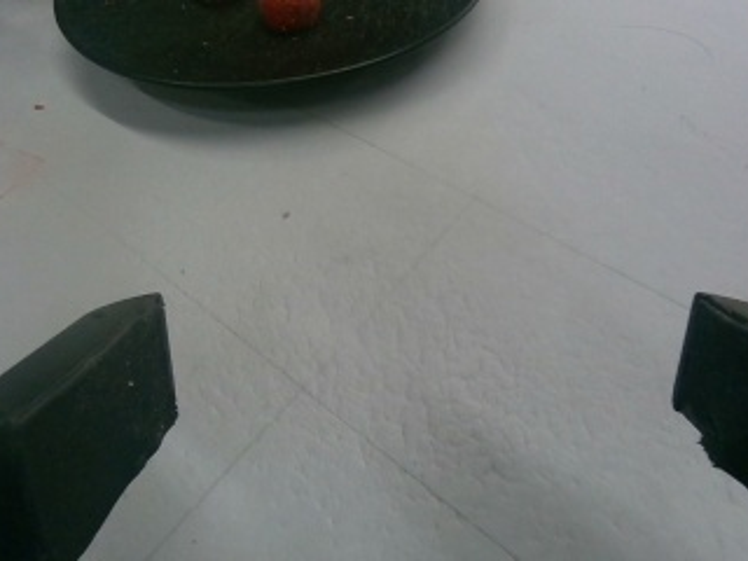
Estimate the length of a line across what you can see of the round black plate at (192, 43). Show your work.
Real size: about 14.7 cm
Edges: (71, 44), (421, 44)
Apparent size = 421 - 71 = 350 px
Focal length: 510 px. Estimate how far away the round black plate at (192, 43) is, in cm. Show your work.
Depth = focal length * real size / apparent size = 510 * 14.7 / 350 = 21.4 cm
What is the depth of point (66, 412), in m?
0.060
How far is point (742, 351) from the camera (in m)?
0.077
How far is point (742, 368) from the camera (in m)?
0.077
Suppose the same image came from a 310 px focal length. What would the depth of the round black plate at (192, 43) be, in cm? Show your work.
Depth = focal length * real size / apparent size = 310 * 14.7 / 350 = 13.0 cm
